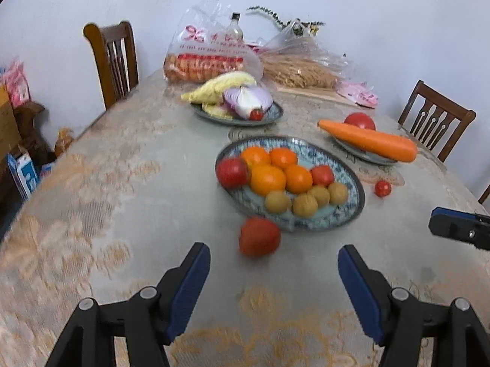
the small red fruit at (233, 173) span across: 0.030 meters.
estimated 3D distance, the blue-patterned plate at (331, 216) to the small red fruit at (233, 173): 0.109 meters.
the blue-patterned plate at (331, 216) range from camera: 0.233 meters.
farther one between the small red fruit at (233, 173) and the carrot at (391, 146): The carrot.
